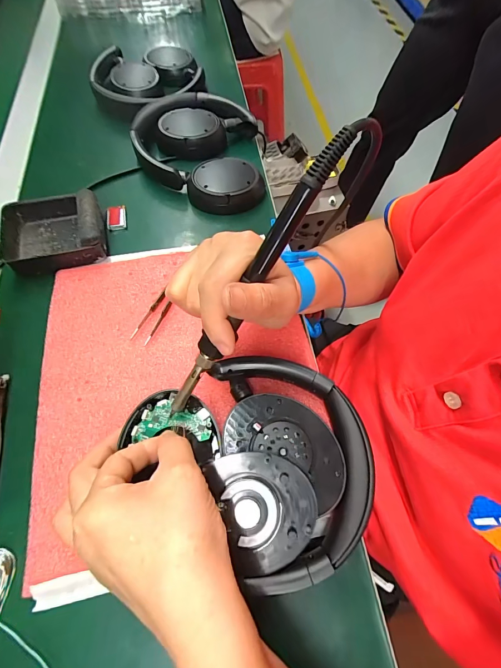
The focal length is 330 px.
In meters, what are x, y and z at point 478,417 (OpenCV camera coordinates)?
(0.139, 0.051, 0.201)

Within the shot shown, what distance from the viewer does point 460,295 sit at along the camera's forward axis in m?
0.234

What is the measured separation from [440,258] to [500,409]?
0.413 feet

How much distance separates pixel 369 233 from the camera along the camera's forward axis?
13.29 inches

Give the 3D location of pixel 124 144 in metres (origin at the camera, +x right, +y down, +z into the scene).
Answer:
(-0.184, -0.277, 0.473)

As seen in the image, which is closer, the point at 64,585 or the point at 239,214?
the point at 64,585

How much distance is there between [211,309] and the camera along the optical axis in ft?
0.619

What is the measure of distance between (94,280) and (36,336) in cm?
7.6

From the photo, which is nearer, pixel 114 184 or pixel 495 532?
pixel 495 532

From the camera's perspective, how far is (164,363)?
28.8cm

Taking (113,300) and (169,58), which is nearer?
(113,300)

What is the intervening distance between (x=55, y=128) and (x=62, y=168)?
0.170 ft

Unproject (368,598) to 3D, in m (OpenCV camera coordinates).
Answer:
(0.080, 0.178, 0.227)

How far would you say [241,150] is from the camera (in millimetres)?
448

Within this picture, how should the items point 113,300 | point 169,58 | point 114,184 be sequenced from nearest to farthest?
1. point 113,300
2. point 114,184
3. point 169,58

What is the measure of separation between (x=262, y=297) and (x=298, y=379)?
0.346ft

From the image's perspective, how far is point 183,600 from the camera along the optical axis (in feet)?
0.484

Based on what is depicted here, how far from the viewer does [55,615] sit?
21.9cm

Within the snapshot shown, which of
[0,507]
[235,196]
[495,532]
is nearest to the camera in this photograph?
[495,532]

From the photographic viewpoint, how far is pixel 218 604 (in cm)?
14.9

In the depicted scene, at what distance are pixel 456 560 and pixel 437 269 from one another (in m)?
0.202

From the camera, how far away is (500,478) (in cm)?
18.9
